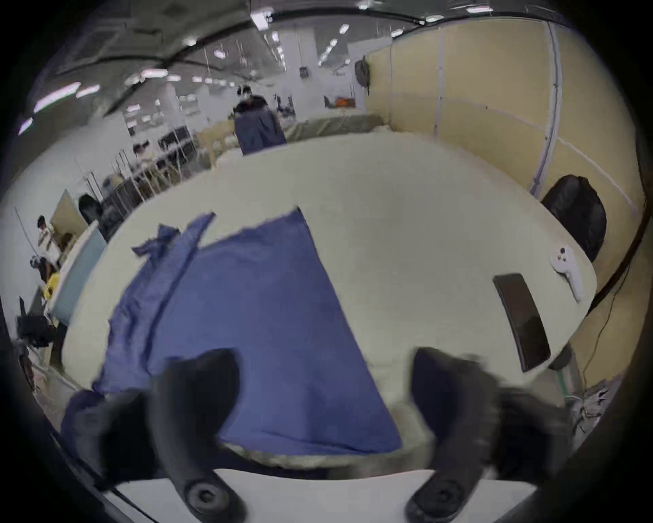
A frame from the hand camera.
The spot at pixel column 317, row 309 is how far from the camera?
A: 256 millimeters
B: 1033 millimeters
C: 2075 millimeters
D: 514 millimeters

A: 256 millimeters

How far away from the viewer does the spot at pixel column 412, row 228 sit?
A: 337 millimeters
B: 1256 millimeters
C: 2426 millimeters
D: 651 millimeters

A: 337 millimeters

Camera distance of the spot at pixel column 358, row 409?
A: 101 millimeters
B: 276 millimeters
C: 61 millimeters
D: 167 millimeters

D: 167 millimeters

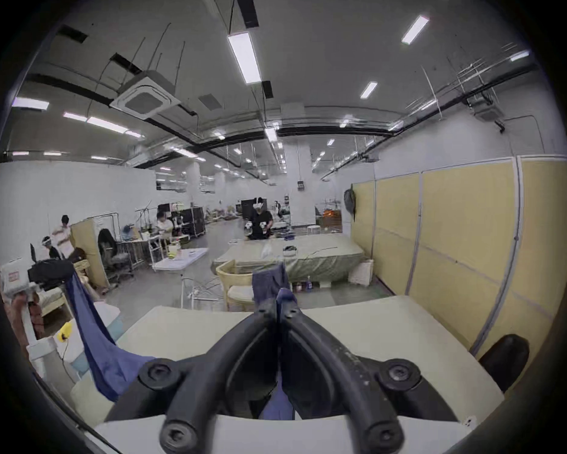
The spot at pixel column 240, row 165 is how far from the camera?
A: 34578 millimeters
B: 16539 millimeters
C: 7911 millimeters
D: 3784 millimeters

C: 7911 millimeters

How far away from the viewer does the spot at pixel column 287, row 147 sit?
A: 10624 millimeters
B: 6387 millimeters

B: 6387 millimeters

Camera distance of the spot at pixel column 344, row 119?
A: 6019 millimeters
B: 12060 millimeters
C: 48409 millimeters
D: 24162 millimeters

A: 6019 millimeters

